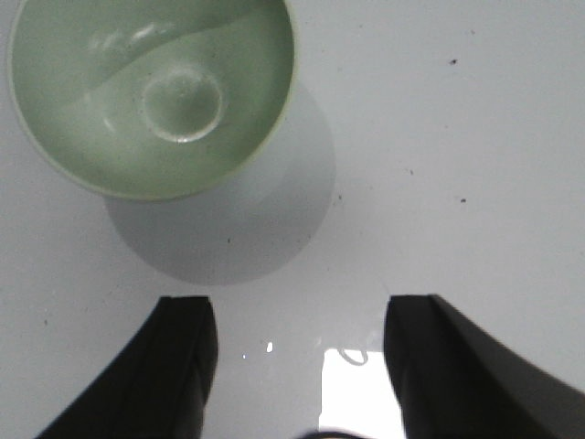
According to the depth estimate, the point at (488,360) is 8.3 centimeters from the camera.
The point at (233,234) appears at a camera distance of 25.8 centimeters.
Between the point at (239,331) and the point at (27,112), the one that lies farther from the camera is the point at (239,331).
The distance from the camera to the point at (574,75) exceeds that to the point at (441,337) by 17.3 centimeters.
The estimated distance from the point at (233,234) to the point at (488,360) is 18.9 centimeters.
